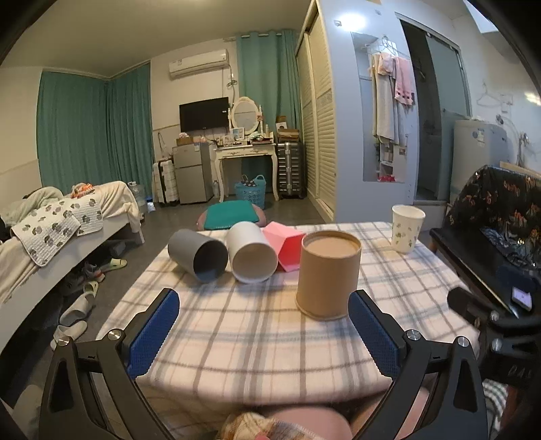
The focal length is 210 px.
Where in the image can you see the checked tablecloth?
(256, 332)

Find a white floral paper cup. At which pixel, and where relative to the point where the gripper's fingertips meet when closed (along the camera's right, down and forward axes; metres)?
(406, 229), offset (0.268, -0.040, 0.192)

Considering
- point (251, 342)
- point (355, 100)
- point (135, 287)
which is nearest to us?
point (251, 342)

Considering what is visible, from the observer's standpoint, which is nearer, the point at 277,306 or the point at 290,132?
the point at 277,306

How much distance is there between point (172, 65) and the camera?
2089 mm

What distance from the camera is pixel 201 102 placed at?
7.948 feet

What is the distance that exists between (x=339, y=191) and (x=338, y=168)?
0.162m

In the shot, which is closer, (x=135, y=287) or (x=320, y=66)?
(x=135, y=287)

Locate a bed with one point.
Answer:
(51, 230)

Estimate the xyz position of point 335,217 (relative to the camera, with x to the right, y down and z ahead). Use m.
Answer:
(0.536, -0.103, 1.460)

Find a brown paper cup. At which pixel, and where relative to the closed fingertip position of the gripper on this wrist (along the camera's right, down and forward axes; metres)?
[327,274], offset (0.070, 0.011, 0.083)

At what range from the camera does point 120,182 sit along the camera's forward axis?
1.364 m

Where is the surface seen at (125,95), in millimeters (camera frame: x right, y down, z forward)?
(-2325, -2309, 2367)

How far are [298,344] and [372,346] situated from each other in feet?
0.503

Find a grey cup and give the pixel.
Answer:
[199, 254]

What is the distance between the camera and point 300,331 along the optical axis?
222 millimetres

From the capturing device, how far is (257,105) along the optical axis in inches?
96.33

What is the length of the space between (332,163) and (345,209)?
362 mm

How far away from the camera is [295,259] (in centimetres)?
33.5

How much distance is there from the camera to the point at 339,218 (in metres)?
1.460

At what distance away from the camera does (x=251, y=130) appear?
8.373 ft

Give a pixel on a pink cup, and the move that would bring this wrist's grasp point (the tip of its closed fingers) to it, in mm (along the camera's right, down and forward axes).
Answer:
[286,246], offset (36, -12, 190)

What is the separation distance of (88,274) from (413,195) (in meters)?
2.556
